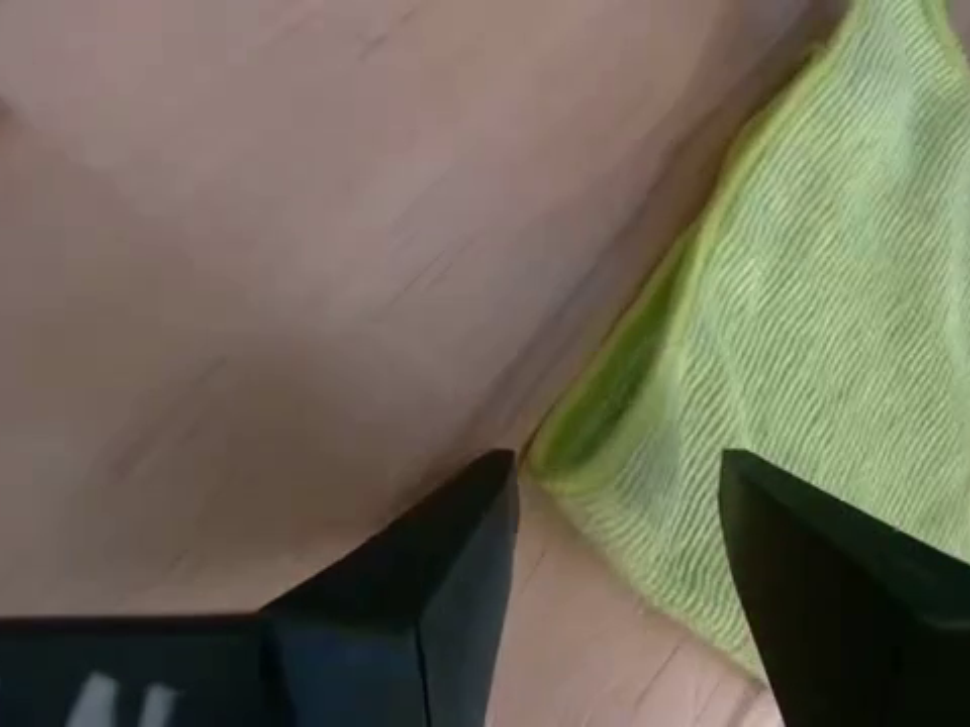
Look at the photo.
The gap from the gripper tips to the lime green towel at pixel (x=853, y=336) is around 72 mm.
